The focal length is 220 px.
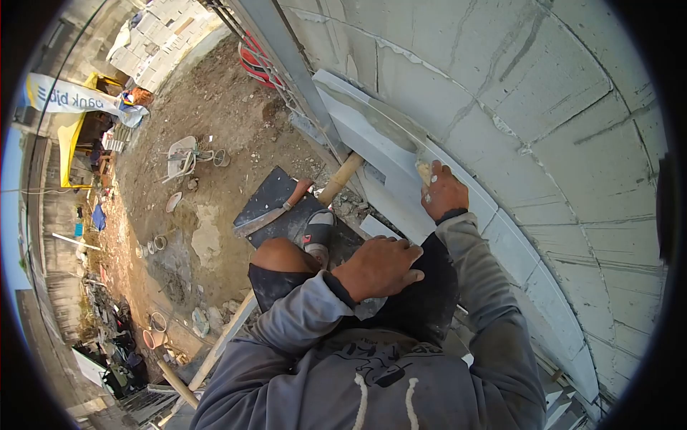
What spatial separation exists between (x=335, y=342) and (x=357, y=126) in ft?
1.477

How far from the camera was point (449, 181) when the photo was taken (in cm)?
35.7

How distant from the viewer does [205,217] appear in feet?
9.616

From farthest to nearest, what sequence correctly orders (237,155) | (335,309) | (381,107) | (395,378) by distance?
(237,155)
(381,107)
(335,309)
(395,378)

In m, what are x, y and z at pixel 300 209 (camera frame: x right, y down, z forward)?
(-0.136, -0.002, 0.796)

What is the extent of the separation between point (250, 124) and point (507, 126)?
3667 mm

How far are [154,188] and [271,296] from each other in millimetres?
5680

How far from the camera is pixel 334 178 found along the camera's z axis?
2.791 ft

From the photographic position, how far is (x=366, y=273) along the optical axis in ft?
0.888

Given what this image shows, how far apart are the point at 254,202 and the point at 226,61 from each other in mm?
4795

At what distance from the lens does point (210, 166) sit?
10.684 ft

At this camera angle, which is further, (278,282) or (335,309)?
(278,282)

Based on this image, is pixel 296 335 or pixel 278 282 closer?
pixel 296 335

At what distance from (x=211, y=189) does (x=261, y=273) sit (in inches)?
139.01

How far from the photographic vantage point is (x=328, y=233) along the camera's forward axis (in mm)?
735

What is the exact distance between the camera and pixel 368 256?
11.32 inches

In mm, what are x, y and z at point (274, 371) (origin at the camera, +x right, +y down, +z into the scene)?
(-81, 206, 216)

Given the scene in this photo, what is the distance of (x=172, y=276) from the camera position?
3423 millimetres

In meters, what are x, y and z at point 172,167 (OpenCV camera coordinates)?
(-3.049, -0.771, 3.175)

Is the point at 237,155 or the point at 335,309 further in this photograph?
the point at 237,155

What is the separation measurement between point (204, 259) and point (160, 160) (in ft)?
10.241

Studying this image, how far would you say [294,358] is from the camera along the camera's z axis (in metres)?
0.274

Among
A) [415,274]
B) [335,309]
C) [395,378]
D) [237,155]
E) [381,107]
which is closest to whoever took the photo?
[395,378]
